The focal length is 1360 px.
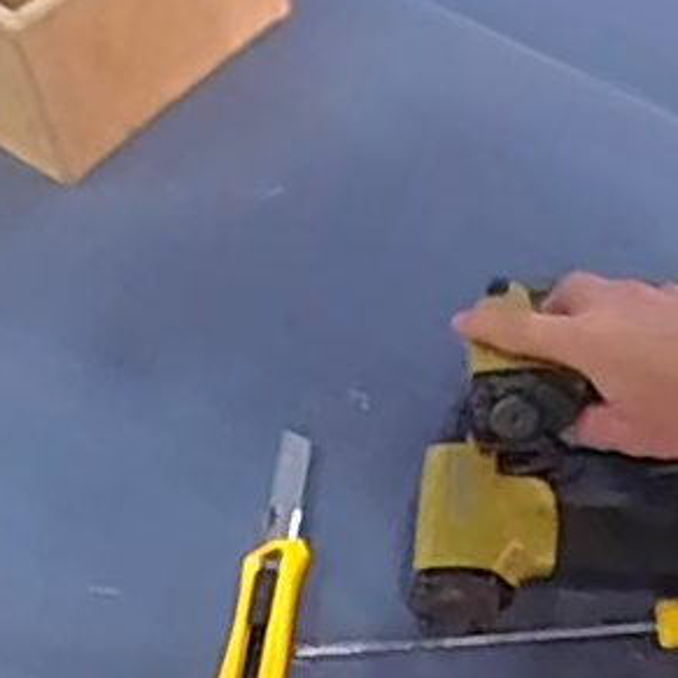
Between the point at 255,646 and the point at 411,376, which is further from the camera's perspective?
the point at 411,376

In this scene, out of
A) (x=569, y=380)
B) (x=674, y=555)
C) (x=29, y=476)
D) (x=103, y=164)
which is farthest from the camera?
(x=103, y=164)

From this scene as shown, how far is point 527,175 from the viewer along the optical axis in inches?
34.60

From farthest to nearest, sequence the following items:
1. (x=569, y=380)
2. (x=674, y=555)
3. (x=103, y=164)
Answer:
1. (x=103, y=164)
2. (x=674, y=555)
3. (x=569, y=380)

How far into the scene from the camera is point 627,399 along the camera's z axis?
1.941 feet

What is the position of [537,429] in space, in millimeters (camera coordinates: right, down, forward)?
(92, 42, 625)

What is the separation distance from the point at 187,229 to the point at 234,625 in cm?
28.7

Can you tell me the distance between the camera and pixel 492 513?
0.708 m

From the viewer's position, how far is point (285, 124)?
929 millimetres

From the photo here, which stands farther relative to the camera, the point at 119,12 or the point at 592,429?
the point at 119,12

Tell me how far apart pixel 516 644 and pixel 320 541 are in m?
0.121

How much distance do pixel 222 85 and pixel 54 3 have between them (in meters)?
0.161

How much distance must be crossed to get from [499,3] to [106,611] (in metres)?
0.964

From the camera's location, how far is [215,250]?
888 millimetres

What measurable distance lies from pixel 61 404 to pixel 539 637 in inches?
12.28

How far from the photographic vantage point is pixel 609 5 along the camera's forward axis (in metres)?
1.561

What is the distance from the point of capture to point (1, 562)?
0.750 meters

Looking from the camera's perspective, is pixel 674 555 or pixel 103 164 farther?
pixel 103 164

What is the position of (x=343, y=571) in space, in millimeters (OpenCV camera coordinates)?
(3, 124, 727)

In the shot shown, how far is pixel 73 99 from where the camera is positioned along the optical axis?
86.1 cm

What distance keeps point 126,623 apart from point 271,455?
0.124 m

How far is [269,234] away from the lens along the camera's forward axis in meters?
0.896

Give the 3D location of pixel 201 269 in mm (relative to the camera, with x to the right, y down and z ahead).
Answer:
(-86, -44, 877)
